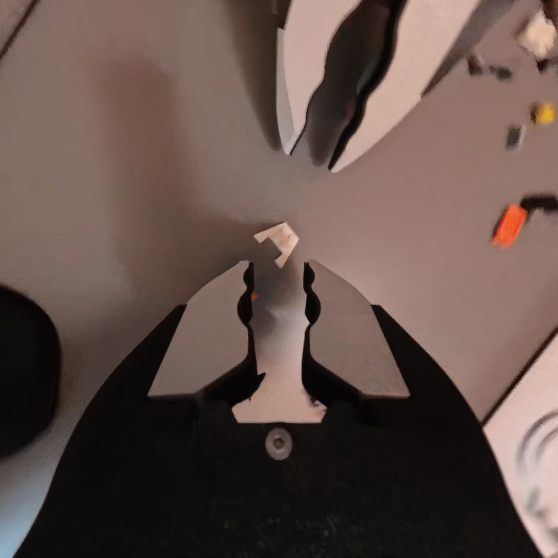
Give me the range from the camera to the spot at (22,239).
15.9 cm
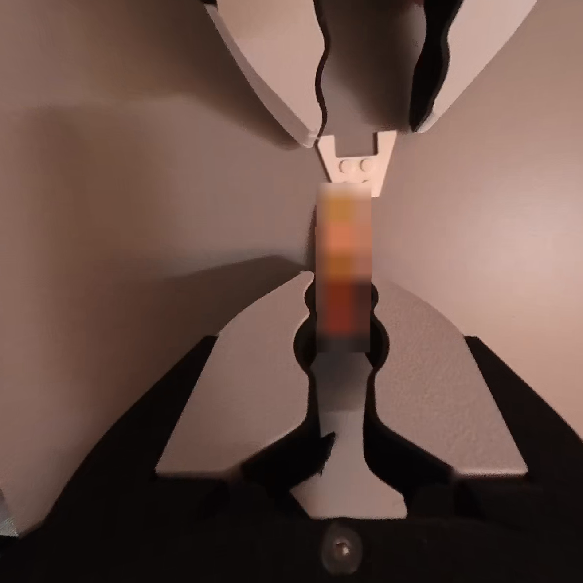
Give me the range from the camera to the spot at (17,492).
20.6 cm
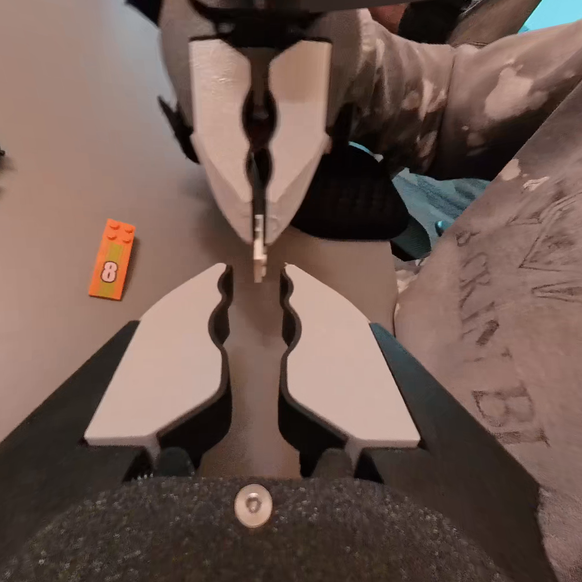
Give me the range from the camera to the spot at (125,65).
26.7 cm
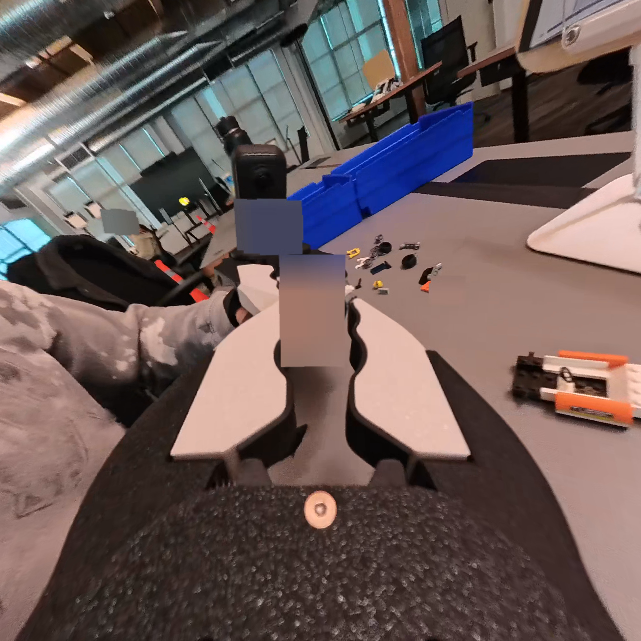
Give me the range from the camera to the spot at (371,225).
58.4 cm
